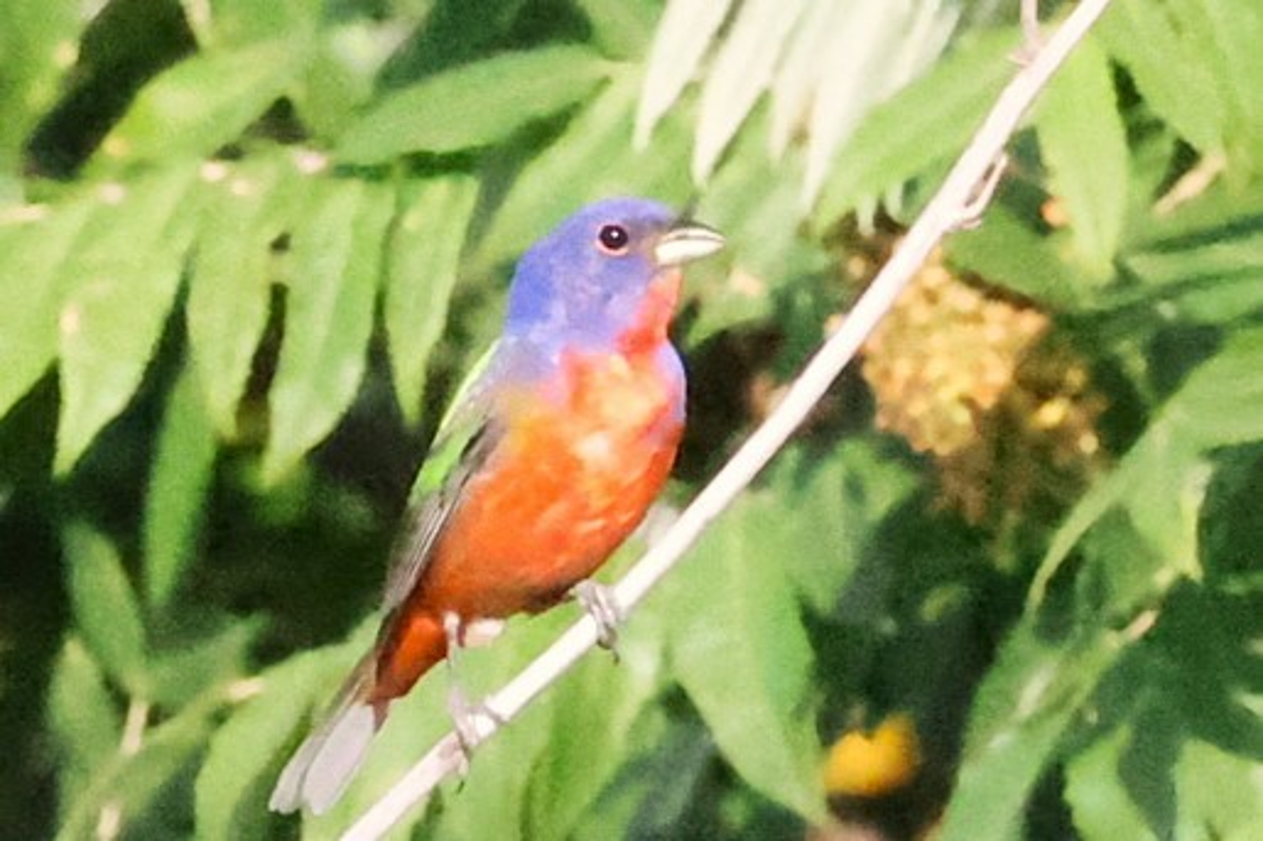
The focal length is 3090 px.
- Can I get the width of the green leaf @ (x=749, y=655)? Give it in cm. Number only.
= 2.6
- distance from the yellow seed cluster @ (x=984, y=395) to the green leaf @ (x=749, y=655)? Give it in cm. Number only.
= 6.8
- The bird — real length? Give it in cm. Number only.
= 12.2
